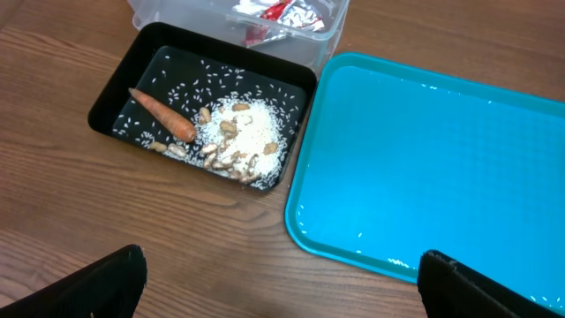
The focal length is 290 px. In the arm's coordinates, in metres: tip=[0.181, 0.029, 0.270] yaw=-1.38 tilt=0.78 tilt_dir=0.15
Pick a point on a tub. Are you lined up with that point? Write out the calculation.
Tub: at (168, 16)
Where the gripper would land if lowered straight down: (272, 257)
Offset right in the picture ≈ -0.165 m
Offset up in the picture ≈ 0.337 m
Picture right, in the arm's axes = (cos(yaw), sin(yaw)) = (cos(-1.38), sin(-1.38)) = (0.190, -0.982)
Picture up, in the arm's axes = (-sin(yaw), cos(yaw)) = (0.982, 0.190)
Move = offset right × picture right + offset up × picture up = -0.165 × (0.190, -0.982) + 0.337 × (0.982, 0.190) = (0.300, 0.226) m
Goal = tip + move = (0.181, 0.029) + (0.300, 0.226) = (0.481, 0.255) m
Distance to move = √(0.300² + 0.226²) = 0.376 m
Lined up (within 0.02 m)? 0.376 ≥ 0.02, so no
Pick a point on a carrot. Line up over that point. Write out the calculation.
Carrot: at (163, 116)
Where the gripper would land if lowered straight down: (272, 257)
Offset right in the picture ≈ -0.156 m
Offset up in the picture ≈ 0.184 m
Picture right, in the arm's axes = (cos(yaw), sin(yaw)) = (cos(-1.38), sin(-1.38)) = (0.190, -0.982)
Picture up, in the arm's axes = (-sin(yaw), cos(yaw)) = (0.982, 0.190)
Move = offset right × picture right + offset up × picture up = -0.156 × (0.190, -0.982) + 0.184 × (0.982, 0.190) = (0.151, 0.188) m
Goal = tip + move = (0.181, 0.029) + (0.151, 0.188) = (0.332, 0.217) m
Distance to move = √(0.151² + 0.188²) = 0.241 m
Lined up before moving (within 0.02 m)? 0.241 ≥ 0.02, so no
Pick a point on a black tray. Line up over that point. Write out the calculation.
Black tray: at (115, 98)
Where the gripper would land if lowered straight down: (272, 257)
Offset right in the picture ≈ -0.228 m
Offset up in the picture ≈ 0.209 m
Picture right, in the arm's axes = (cos(yaw), sin(yaw)) = (cos(-1.38), sin(-1.38)) = (0.190, -0.982)
Picture up, in the arm's axes = (-sin(yaw), cos(yaw)) = (0.982, 0.190)
Move = offset right × picture right + offset up × picture up = -0.228 × (0.190, -0.982) + 0.209 × (0.982, 0.190) = (0.162, 0.264) m
Goal = tip + move = (0.181, 0.029) + (0.162, 0.264) = (0.343, 0.293) m
Distance to move = √(0.162² + 0.264²) = 0.310 m
Lined up before moving (within 0.02 m)? 0.310 ≥ 0.02, so no
